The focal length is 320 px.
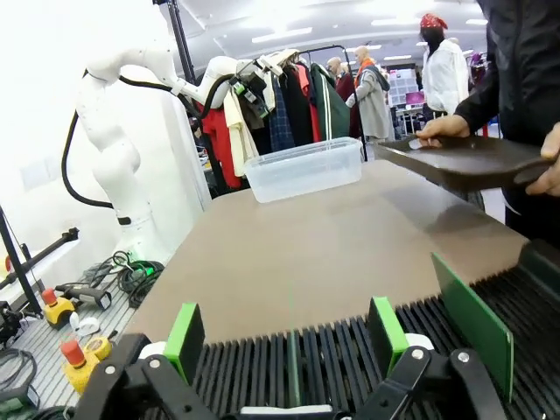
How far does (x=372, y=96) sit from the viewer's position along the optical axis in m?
3.01

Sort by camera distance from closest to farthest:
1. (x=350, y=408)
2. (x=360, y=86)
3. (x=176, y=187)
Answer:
(x=350, y=408), (x=176, y=187), (x=360, y=86)

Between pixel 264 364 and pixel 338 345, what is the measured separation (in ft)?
0.23

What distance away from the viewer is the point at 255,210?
782 millimetres

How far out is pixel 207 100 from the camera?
2.776 ft

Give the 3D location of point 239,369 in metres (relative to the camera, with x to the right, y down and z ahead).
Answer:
(-0.037, 0.137, 0.259)

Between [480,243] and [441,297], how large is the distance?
0.15 meters

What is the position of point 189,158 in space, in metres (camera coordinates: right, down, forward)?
(-0.647, -0.413, 2.152)

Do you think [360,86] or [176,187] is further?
[360,86]

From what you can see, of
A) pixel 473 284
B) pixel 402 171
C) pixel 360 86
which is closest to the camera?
pixel 473 284

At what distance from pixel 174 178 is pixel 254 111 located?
2.183 ft

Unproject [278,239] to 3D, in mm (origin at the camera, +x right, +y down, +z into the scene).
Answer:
(-4, 40, 569)

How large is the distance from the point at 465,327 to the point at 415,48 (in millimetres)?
7475

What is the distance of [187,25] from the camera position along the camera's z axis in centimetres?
340.1

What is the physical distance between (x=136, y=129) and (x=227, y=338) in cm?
186.2

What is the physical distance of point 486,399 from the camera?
0.217 ft

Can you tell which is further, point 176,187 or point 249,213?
point 176,187

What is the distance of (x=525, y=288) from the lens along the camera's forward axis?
24.6cm

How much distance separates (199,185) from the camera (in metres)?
2.24

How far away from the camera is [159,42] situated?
0.83m

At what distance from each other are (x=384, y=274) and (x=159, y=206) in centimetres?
185.1

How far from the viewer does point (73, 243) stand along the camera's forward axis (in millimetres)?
1121
